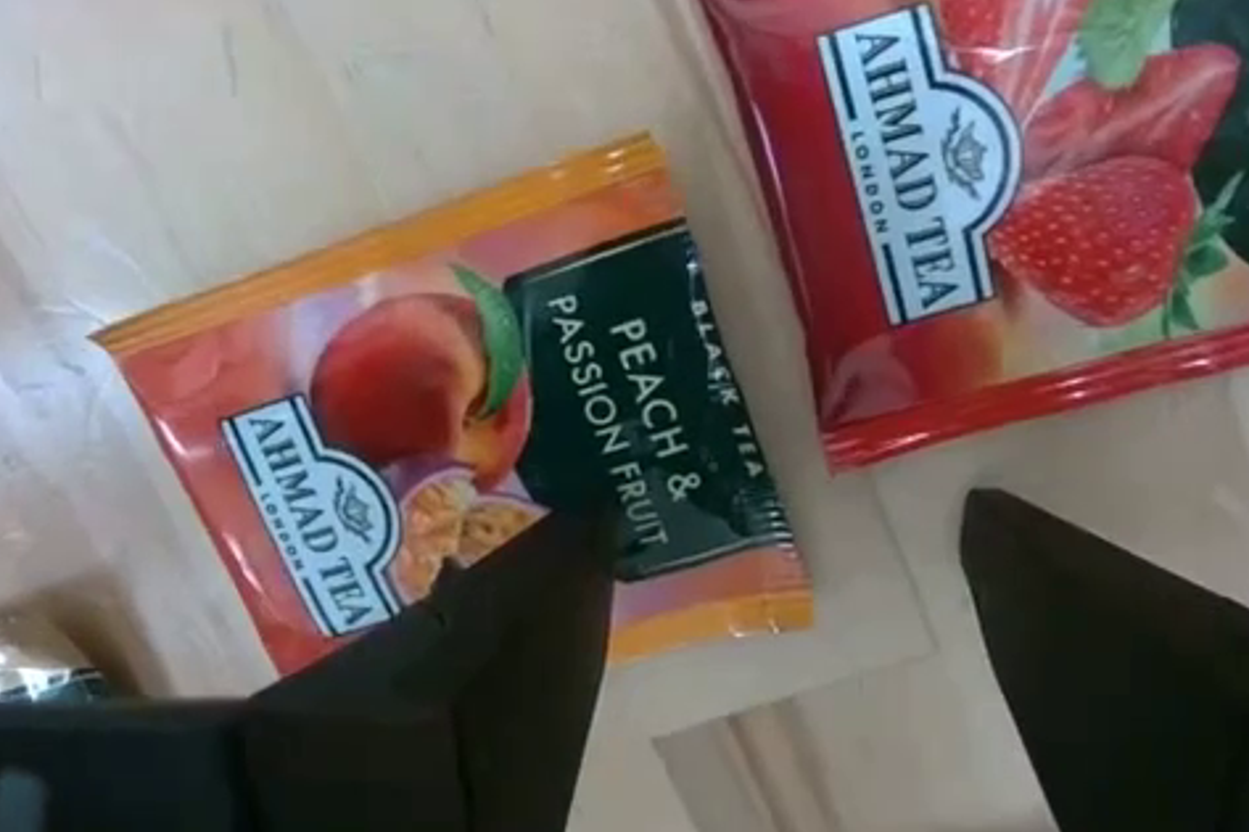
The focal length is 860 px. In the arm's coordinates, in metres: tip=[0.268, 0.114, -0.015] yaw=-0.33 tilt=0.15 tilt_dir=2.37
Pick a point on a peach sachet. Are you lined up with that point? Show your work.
Peach sachet: at (476, 455)
Spot straight below the gripper: (792, 518)
Gap right in the picture ≈ -0.038 m
Gap up in the picture ≈ 0.009 m
Picture right, in the arm's axes = (cos(yaw), sin(yaw)) = (cos(-0.33), sin(-0.33)) = (0.946, -0.324)
Picture up, in the arm's axes = (-sin(yaw), cos(yaw)) = (0.324, 0.946)
Move = gap right × picture right + gap up × picture up = -0.038 × (0.946, -0.324) + 0.009 × (0.324, 0.946) = (-0.033, 0.021) m
New position = tip + move = (0.268, 0.114) + (-0.033, 0.021) = (0.235, 0.135) m
Distance to move = √((-0.033)² + 0.021²) = 0.039 m
Lined up (within 0.02 m)? 0.039 ≥ 0.02, so no
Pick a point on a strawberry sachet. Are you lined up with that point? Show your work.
Strawberry sachet: at (1083, 138)
Spot straight below the gripper: (792, 518)
Gap right in the picture ≈ 0.028 m
Gap up in the picture ≈ 0.047 m
Picture right, in the arm's axes = (cos(yaw), sin(yaw)) = (cos(-0.33), sin(-0.33)) = (0.946, -0.324)
Picture up, in the arm's axes = (-sin(yaw), cos(yaw)) = (0.324, 0.946)
Move = gap right × picture right + gap up × picture up = 0.028 × (0.946, -0.324) + 0.047 × (0.324, 0.946) = (0.042, 0.035) m
New position = tip + move = (0.268, 0.114) + (0.042, 0.035) = (0.310, 0.149) m
Distance to move = √(0.042² + 0.035²) = 0.055 m
Lined up (within 0.02 m)? 0.055 ≥ 0.02, so no
